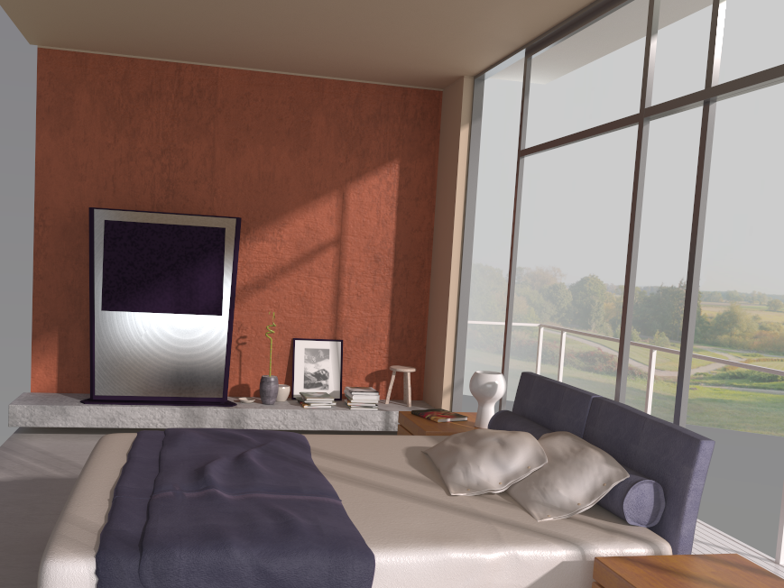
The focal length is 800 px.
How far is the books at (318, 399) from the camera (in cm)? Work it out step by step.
Opposite edges: (303, 399), (334, 399)
True span ≈ 27.5 cm
Span in pixels = 334 - 303 = 31 px
Depth = focal length · true span / span in pixels = 800 · 27.5 / 31 = 709.7 cm
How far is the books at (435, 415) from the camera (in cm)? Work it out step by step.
Opposite edges: (413, 415), (464, 415)
True span ≈ 33.1 cm
Span in pixels = 464 - 413 = 51 px
Depth = focal length · true span / span in pixels = 800 · 33.1 / 51 = 519.2 cm
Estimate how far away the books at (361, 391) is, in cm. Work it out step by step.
Opposite edges: (344, 392), (378, 392)
True span ≈ 29.9 cm
Span in pixels = 378 - 344 = 34 px
Depth = focal length · true span / span in pixels = 800 · 29.9 / 34 = 703.5 cm
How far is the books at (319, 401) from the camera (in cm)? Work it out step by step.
Opposite edges: (299, 401), (335, 401)
True span ≈ 31.4 cm
Span in pixels = 335 - 299 = 36 px
Depth = focal length · true span / span in pixels = 800 · 31.4 / 36 = 697.8 cm
